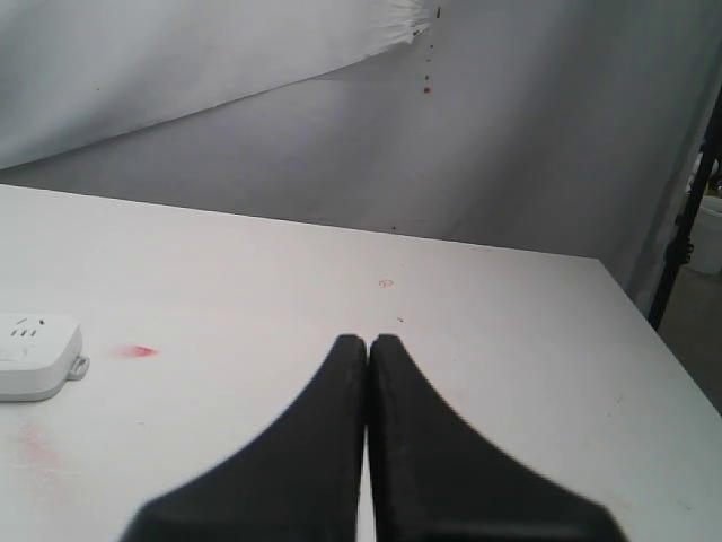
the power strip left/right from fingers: 21.5 cm left
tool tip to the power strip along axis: 22.6 cm
